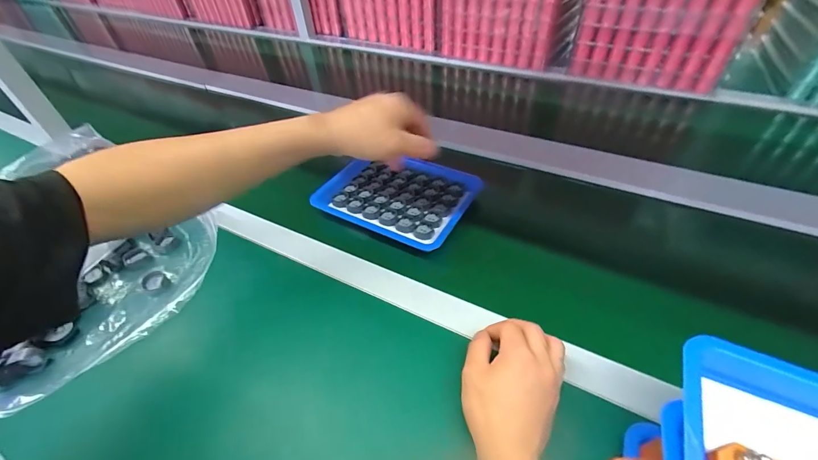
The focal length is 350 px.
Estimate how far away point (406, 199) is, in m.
0.52
